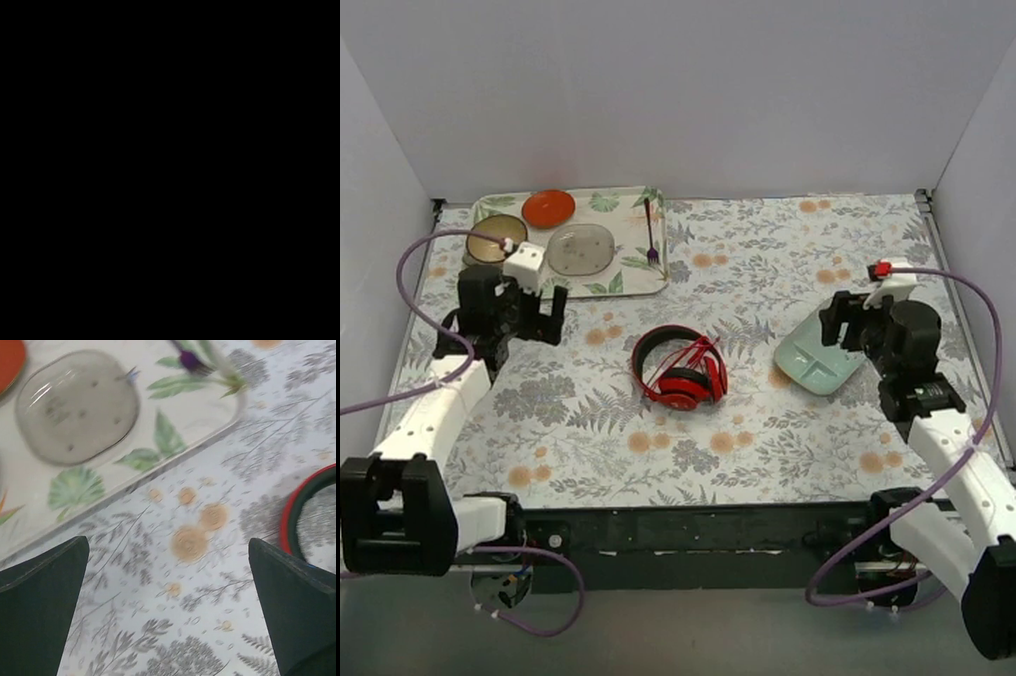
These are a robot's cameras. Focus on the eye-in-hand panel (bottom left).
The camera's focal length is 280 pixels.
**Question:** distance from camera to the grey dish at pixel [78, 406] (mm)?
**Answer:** 345 millimeters

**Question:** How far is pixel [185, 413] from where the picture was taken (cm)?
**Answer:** 33.5 centimeters

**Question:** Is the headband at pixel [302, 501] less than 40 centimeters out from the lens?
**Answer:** yes

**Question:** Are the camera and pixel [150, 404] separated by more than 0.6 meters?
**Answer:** no

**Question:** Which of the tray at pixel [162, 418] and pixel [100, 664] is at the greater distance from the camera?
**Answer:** the tray at pixel [162, 418]

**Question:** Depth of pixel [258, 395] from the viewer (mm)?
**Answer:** 337 millimeters

